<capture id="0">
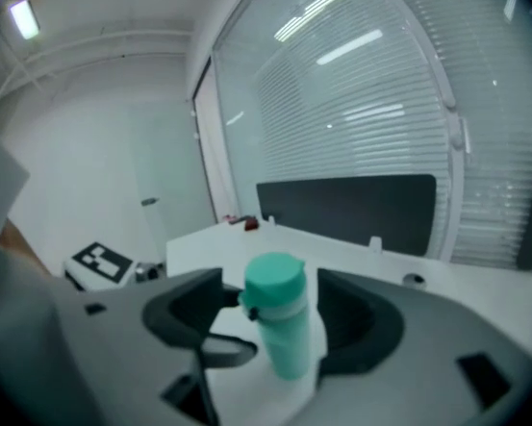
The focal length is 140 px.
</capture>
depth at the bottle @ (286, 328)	119 mm
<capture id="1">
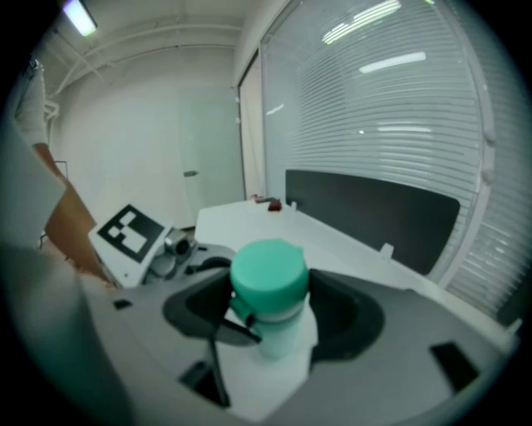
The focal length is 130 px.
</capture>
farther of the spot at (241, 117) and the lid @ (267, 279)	the spot at (241, 117)
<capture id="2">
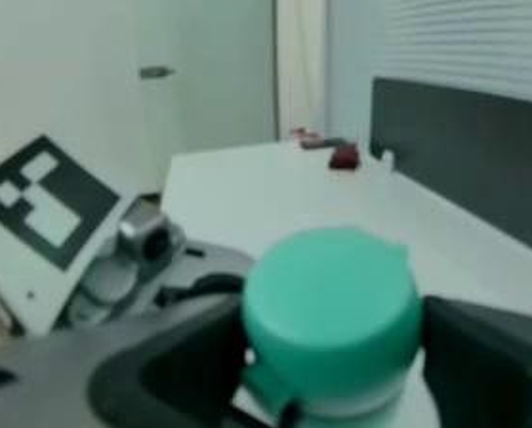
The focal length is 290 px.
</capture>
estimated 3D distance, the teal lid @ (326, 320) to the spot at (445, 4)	690 mm
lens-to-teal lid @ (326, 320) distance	78 mm
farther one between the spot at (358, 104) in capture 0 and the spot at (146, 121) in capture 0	the spot at (146, 121) in capture 0
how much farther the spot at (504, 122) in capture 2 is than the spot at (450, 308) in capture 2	281 mm
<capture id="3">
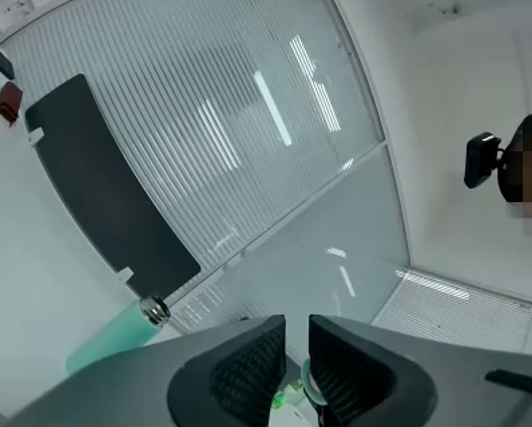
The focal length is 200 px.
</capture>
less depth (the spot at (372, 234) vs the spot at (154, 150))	the spot at (154, 150)
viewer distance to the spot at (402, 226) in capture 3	1469 mm
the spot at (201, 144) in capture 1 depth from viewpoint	1598 mm
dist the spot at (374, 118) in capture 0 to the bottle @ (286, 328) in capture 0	547 mm
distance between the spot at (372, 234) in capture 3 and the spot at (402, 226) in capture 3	475 mm
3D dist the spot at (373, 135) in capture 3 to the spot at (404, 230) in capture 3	891 mm
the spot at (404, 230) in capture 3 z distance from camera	1490 mm
